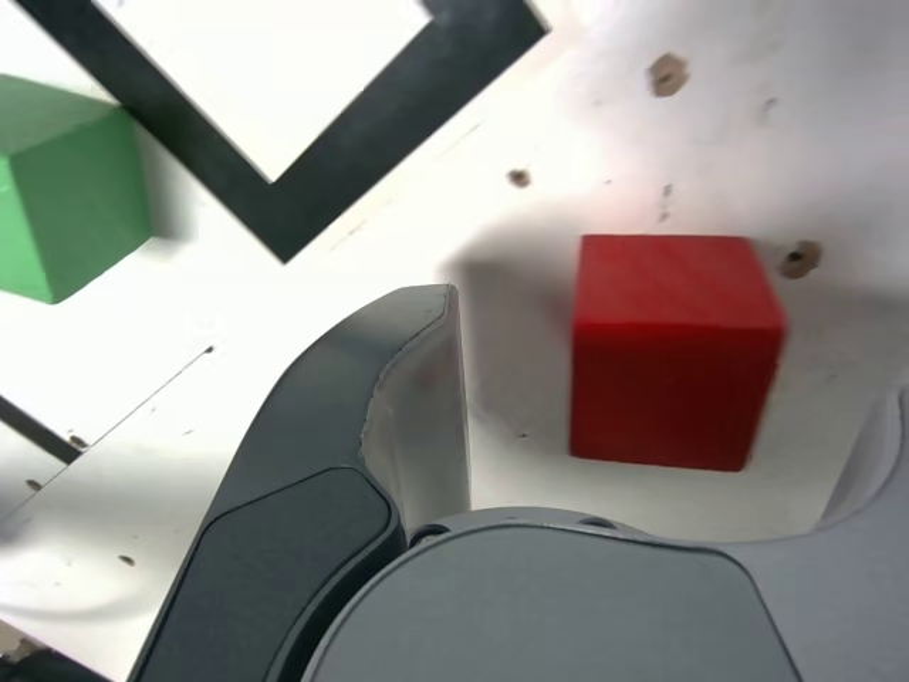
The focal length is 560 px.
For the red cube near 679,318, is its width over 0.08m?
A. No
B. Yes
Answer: A
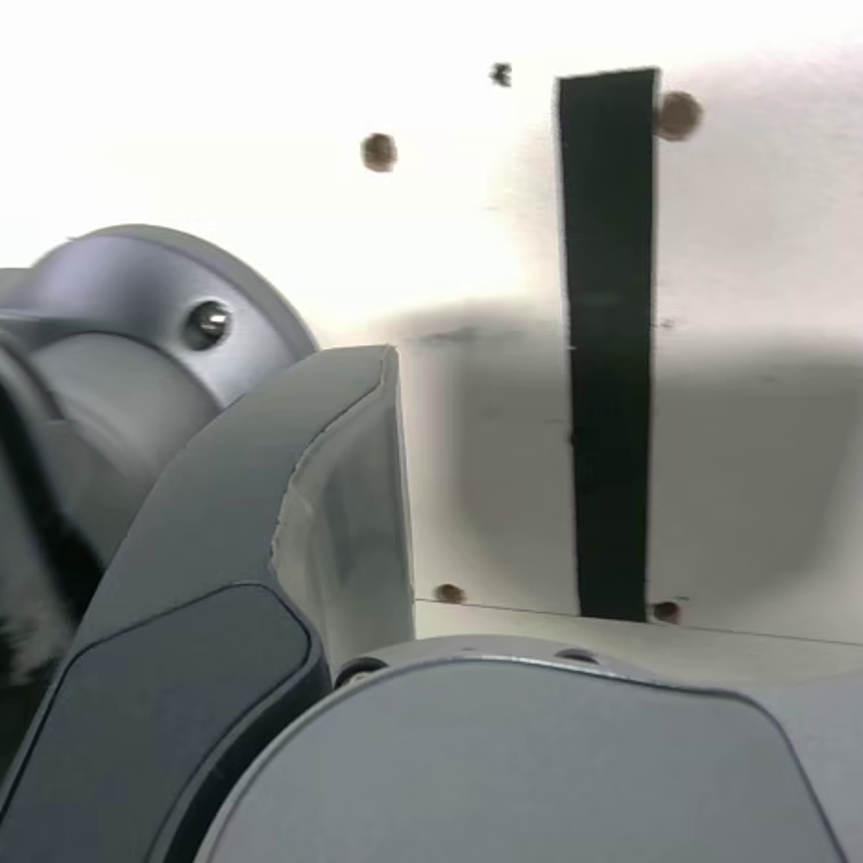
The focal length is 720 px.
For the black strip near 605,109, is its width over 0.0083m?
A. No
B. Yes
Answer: B
